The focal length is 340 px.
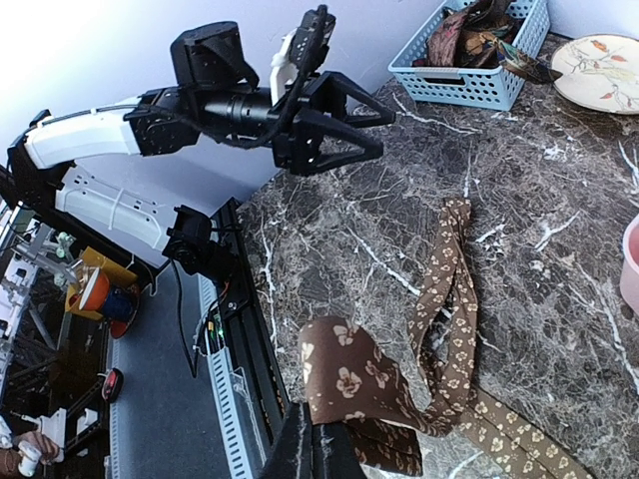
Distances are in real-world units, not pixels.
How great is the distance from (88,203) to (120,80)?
265 millimetres

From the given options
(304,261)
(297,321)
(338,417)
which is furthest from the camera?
(304,261)

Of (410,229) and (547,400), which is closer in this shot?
(547,400)

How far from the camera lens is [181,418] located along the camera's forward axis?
1.604ft

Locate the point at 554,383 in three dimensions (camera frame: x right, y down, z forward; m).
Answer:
(0.222, 0.130, 0.237)

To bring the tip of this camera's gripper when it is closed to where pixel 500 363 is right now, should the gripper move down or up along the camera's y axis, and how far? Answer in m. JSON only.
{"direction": "down", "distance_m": 0.067}

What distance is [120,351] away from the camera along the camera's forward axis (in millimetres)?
730

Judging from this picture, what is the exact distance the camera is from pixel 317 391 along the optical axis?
87 millimetres

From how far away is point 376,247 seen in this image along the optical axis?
0.448 metres

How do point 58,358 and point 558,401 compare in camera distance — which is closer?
point 558,401

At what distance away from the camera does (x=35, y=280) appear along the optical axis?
8.947 feet

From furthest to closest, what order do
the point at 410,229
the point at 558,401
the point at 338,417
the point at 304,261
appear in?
the point at 304,261, the point at 410,229, the point at 558,401, the point at 338,417

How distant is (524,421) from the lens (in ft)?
0.774

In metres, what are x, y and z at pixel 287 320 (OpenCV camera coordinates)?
(-0.033, 0.114, 0.476)

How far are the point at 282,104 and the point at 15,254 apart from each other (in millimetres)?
904

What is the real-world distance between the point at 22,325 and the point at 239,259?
3.305 meters

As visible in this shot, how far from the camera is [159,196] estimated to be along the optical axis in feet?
2.321

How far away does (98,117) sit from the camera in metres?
0.329

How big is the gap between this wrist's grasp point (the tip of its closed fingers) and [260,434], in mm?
366

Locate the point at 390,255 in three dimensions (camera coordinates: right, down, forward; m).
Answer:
(0.103, 0.020, 0.429)

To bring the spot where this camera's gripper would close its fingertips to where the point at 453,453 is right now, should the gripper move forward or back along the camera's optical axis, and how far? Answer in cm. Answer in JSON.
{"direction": "forward", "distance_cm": 16.6}

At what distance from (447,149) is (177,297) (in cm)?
59.1

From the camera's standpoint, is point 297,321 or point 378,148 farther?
point 297,321

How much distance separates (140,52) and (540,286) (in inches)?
27.78

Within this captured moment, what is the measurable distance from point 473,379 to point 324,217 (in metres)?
0.336

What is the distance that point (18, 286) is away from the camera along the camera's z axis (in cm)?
253.0

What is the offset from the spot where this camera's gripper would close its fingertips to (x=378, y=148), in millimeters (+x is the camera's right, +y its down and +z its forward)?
(62, -135, 204)
